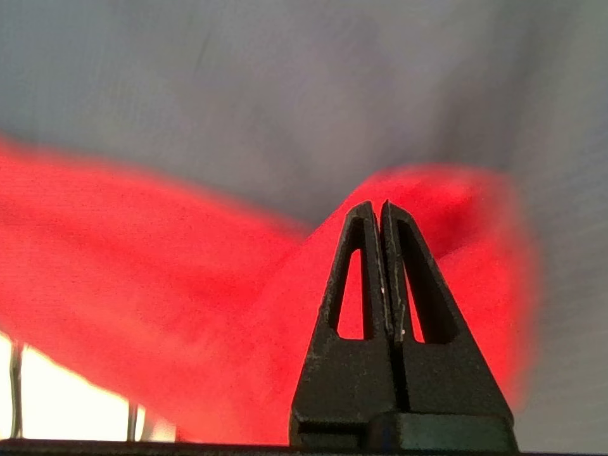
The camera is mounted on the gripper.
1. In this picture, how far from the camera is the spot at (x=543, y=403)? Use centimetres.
19.5 cm.
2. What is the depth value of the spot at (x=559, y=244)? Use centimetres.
18.2 cm.
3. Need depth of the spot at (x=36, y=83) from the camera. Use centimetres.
31.4 cm.
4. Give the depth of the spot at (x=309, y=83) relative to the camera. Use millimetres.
228 mm.
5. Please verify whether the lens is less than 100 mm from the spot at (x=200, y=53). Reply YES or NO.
NO.
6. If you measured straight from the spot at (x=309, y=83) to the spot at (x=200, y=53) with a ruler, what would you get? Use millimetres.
79 mm.
